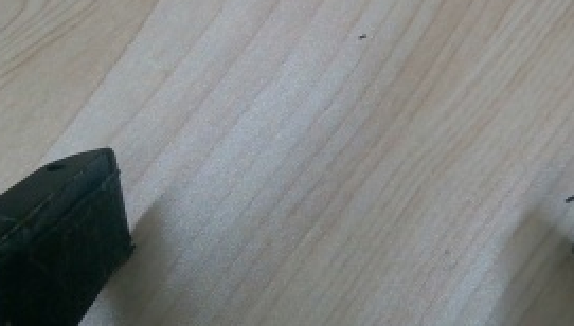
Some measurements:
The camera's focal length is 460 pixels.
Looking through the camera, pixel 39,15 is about 124 millimetres away.
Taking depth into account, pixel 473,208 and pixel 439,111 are 24 millimetres apart.
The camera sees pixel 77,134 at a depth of 108 millimetres.
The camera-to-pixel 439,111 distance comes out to 105 millimetres.
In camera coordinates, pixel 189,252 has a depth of 95 millimetres.
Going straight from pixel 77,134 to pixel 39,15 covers 38 millimetres.
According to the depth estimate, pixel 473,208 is 95 millimetres from the camera.
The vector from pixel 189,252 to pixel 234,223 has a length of 11 millimetres.
